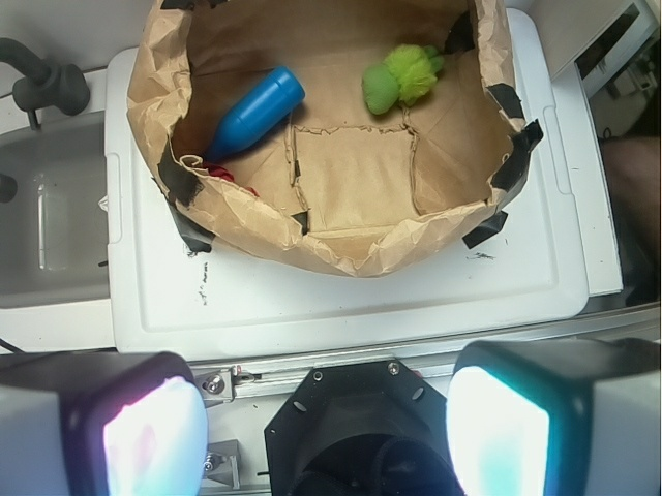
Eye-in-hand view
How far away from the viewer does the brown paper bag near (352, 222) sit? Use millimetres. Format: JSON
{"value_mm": 286}

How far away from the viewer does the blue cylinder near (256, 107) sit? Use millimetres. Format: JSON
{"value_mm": 270}

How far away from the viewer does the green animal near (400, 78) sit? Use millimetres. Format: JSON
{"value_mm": 269}

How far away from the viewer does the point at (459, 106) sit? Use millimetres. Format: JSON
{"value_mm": 293}

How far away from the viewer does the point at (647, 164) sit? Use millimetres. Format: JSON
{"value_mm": 436}

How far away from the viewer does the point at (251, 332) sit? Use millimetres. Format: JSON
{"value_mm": 279}

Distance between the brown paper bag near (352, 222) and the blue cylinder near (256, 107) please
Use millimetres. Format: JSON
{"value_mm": 121}

